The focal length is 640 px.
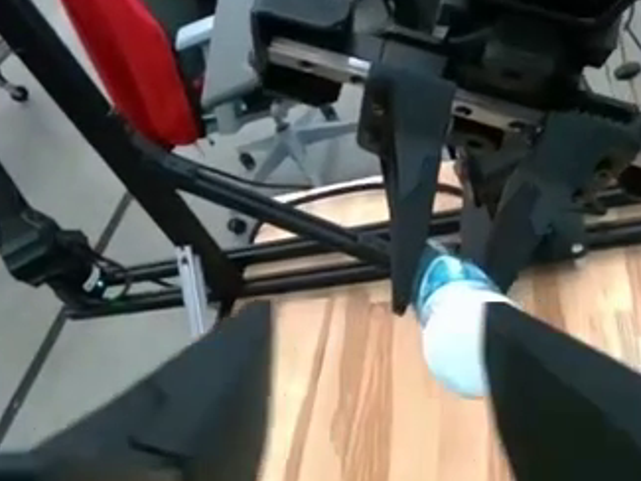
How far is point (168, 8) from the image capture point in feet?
6.086

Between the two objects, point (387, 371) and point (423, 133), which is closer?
point (423, 133)

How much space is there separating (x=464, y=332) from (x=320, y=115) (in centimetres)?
230.4

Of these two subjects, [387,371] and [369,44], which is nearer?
[369,44]

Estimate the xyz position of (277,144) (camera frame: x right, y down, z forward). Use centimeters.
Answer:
(-15.9, -35.2, 235.1)

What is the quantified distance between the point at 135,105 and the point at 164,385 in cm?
190.1

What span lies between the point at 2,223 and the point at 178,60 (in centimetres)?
109.1

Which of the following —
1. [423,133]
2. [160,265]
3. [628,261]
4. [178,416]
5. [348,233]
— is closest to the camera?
[178,416]

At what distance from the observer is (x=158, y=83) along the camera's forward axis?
179.5 cm

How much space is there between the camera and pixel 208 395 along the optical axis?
0.072 metres

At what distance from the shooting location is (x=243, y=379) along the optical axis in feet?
0.269

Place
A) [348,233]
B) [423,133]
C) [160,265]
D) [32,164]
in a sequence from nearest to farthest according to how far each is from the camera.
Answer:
[423,133] < [348,233] < [160,265] < [32,164]

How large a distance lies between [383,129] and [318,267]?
0.549 m

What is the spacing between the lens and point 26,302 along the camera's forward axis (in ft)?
8.627

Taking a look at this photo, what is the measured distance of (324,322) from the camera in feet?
2.395

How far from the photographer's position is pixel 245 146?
2.423m

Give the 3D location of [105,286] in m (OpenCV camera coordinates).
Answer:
(-0.309, 0.066, 0.922)

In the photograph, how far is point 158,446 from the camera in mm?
61

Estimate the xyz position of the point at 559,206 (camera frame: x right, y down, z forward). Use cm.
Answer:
(7.8, -1.1, 21.0)

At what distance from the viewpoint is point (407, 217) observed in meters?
0.206

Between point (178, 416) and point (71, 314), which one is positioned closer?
point (178, 416)

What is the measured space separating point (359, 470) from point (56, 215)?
2.815 meters

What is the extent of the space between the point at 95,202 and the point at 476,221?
2628 mm
